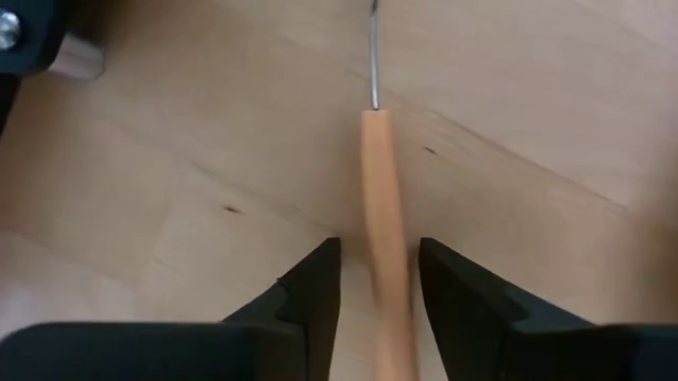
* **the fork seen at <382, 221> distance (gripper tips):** 0.019 metres
